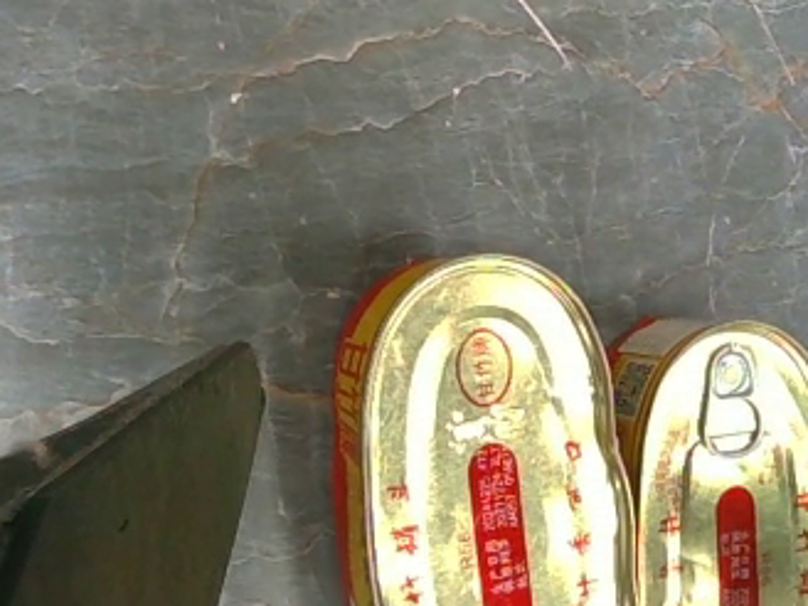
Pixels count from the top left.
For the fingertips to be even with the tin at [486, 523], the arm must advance 1.8cm.
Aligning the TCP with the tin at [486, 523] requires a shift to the left.
